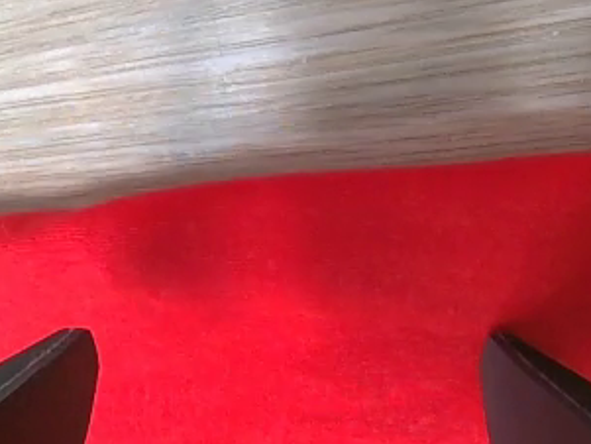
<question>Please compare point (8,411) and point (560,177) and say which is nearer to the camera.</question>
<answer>point (8,411)</answer>
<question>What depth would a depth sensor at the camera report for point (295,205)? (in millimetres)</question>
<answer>150</answer>
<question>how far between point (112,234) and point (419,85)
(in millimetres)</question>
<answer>76</answer>
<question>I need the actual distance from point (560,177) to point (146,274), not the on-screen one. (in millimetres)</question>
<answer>89</answer>
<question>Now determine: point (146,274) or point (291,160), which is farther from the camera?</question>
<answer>point (146,274)</answer>
